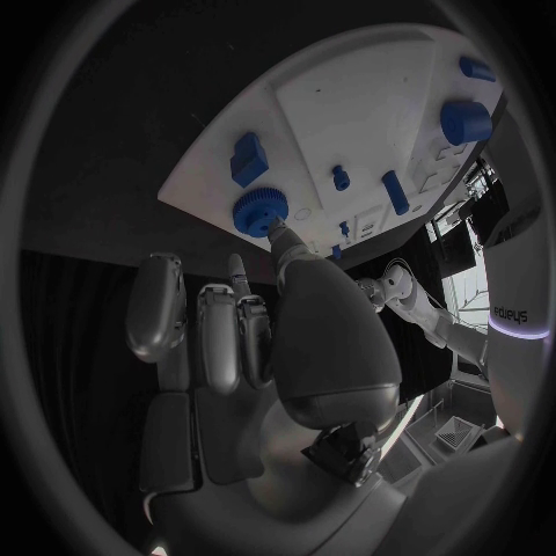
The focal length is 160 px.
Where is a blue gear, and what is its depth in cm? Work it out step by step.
Position in the image: (254, 213)
Opposite edges: (238, 230), (280, 192)
Apparent size = √((280 - 238)² + (230 - 192)²) = 57 px
Real size ≈ 5.5 cm
Distance from the camera = focal length · real size / apparent size = 160 · 5.5 / 57 = 15.4 cm
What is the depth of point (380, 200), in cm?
20.0
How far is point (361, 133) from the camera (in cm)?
8.4
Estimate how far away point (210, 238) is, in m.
0.195
